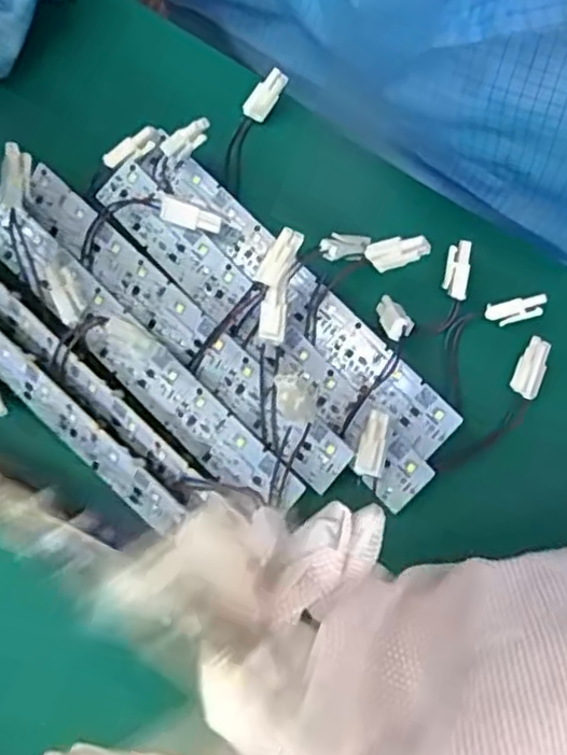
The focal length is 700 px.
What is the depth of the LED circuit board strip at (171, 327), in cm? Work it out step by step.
Edge pixels: (32, 182), (337, 476)
Real size ≈ 18.0 cm
Apparent size = √((337 - 32)² + (476 - 182)²) = 424 px
Distance = focal length × real size / apparent size = 700 × 18.0 / 424 = 29.7 cm
